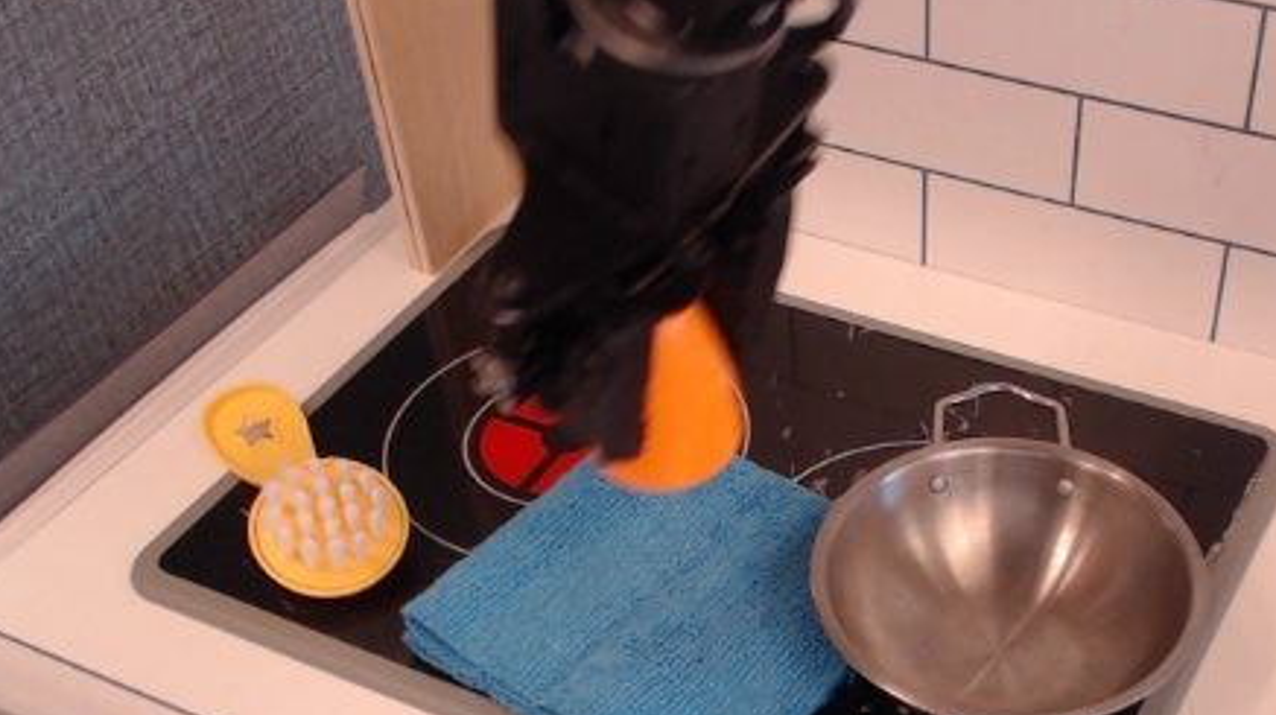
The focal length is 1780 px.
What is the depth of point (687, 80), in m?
0.327
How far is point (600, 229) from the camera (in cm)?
35.1
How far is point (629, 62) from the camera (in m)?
0.320
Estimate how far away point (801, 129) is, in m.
0.404
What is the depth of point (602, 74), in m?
0.334
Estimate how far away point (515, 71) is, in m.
0.350
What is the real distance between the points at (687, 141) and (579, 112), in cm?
2.3
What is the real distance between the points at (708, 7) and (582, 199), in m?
0.057
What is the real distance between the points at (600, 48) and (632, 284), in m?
0.056
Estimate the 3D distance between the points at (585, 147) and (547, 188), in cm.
1.1
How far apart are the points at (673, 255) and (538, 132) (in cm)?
3.9
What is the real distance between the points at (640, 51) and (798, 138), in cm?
8.9
